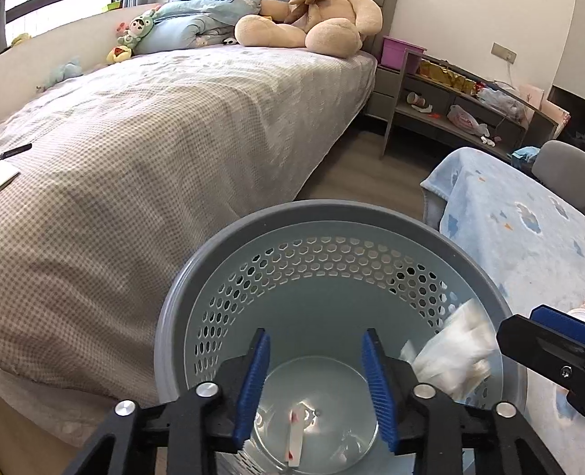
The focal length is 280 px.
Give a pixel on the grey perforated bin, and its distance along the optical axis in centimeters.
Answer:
(187, 328), 16.9 centimeters

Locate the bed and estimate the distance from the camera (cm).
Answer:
[142, 147], 29.4 cm

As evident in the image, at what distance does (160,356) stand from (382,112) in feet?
5.38

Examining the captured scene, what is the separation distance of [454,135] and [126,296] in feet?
5.37

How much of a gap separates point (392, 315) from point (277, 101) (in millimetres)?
479

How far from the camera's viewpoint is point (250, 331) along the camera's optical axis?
0.28 m

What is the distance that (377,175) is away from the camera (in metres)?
1.22

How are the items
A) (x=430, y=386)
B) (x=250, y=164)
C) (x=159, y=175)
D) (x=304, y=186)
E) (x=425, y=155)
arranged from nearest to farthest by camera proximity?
(x=430, y=386) < (x=159, y=175) < (x=250, y=164) < (x=304, y=186) < (x=425, y=155)

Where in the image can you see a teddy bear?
[314,11]

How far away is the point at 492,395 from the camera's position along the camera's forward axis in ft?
0.47

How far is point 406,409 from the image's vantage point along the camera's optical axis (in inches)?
2.50

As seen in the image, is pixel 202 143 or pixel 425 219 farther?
pixel 425 219

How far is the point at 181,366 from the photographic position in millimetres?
142

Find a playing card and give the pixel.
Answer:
[295,436]

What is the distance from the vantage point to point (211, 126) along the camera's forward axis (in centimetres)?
39.4

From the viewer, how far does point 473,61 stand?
4.052 feet

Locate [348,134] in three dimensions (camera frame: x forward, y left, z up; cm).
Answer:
(152.6, -31.3, 60.7)

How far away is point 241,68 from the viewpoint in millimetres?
519

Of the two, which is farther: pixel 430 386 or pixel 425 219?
pixel 425 219

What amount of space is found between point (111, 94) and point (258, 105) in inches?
11.91

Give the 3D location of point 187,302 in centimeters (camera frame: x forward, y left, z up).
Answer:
(17.3, 7.1, -4.1)
